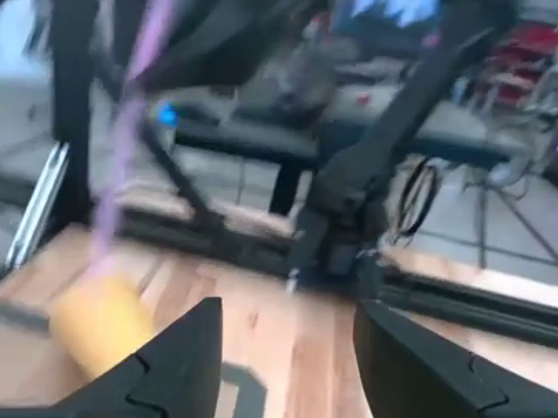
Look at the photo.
Prompt: left/right distance from the fingertips to the yellow block at (99, 322)
Response: 0.130 m left

Prompt: Forward gap along the gripper's axis between gripper tips and the yellow block at (99, 322)?
Response: 0.217 m

Prompt: Before grasping, in my camera's picture, do I need to go up or down to point straight at the yellow block at (99, 322)?
Response: down

